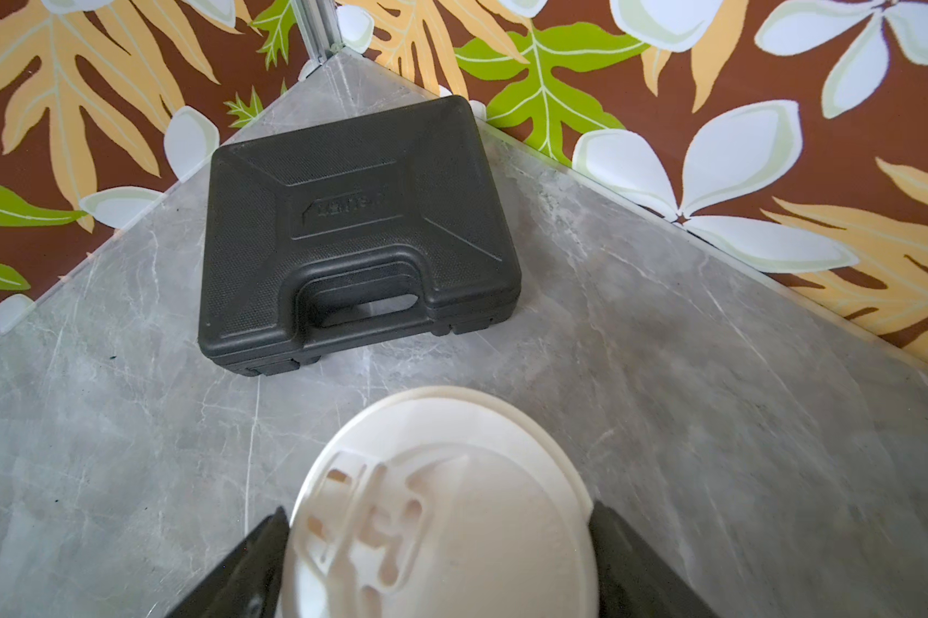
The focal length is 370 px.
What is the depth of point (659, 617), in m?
0.07
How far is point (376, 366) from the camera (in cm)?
30.2
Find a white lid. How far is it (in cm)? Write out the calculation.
Pixel: (441, 543)
Edge pixels: (291, 520), (587, 520)
Apparent size = 587 - 291 = 296 px
Actual size: about 7.6 cm
Distance from the camera = focal length * actual size / apparent size = 370 * 7.6 / 296 = 9.5 cm
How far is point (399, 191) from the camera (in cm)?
28.1
